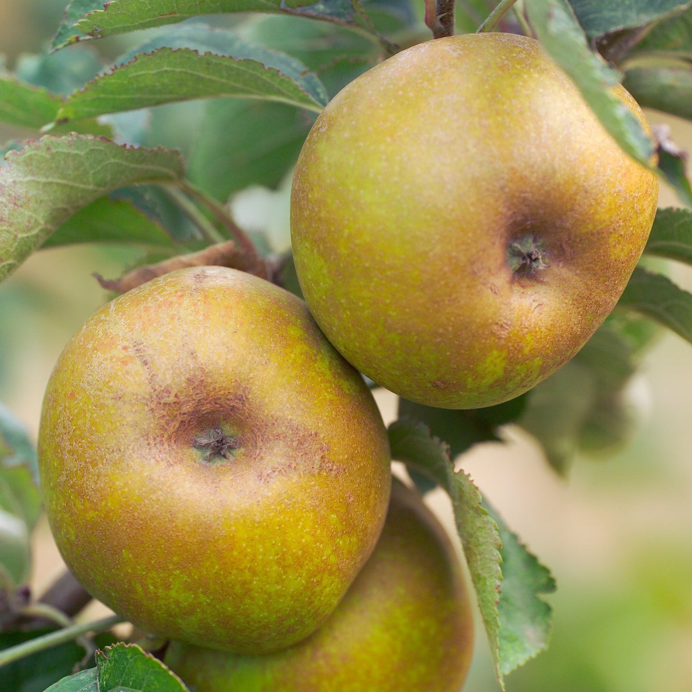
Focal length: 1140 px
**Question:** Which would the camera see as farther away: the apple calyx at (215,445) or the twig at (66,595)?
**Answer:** twig

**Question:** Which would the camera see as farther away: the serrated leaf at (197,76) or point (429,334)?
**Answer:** serrated leaf at (197,76)

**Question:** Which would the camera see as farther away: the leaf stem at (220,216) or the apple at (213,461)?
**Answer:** leaf stem

